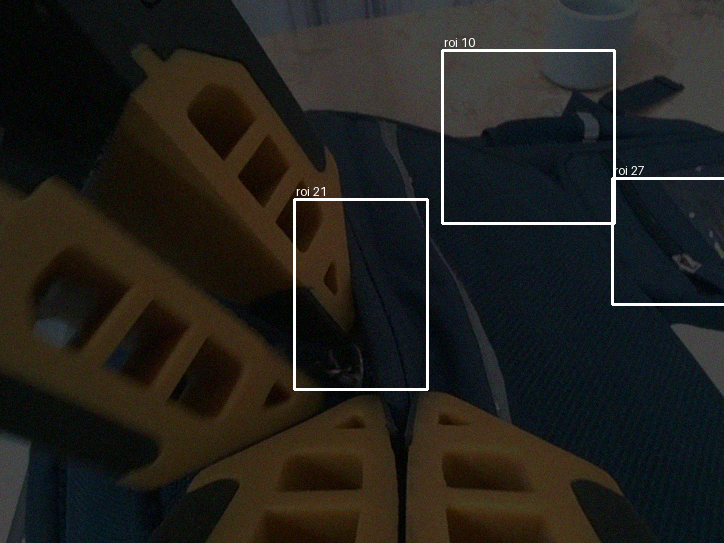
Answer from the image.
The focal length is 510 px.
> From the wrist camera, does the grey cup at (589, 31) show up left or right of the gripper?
Easy: right.
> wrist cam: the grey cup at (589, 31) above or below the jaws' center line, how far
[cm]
Move 4.2 centimetres up.
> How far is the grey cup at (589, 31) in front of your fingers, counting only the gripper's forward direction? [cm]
Roughly 39.2 centimetres.
